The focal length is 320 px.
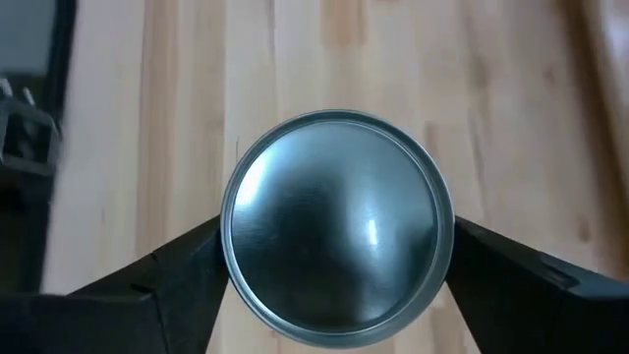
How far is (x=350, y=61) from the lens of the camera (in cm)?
29.5

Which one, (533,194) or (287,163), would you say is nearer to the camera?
(287,163)

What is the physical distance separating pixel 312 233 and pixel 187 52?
269 millimetres

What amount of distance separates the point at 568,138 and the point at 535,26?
0.116m

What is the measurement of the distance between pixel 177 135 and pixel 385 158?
0.232 m

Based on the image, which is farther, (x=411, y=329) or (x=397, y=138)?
(x=411, y=329)

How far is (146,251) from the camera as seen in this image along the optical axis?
255 mm

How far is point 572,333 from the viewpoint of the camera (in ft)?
0.186

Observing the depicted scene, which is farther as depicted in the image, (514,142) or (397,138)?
(514,142)

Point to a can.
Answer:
(337, 214)

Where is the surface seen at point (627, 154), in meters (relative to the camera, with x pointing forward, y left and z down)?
(0.248, -0.246, -0.018)

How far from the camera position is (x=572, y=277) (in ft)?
0.206

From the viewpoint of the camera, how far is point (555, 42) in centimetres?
30.4

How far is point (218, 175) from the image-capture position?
0.269 m

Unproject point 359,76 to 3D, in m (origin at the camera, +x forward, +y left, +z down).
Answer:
(0.292, -0.041, -0.093)

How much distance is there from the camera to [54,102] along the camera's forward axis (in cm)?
27.9

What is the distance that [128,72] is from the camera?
288mm

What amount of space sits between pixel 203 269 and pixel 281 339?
0.193 m
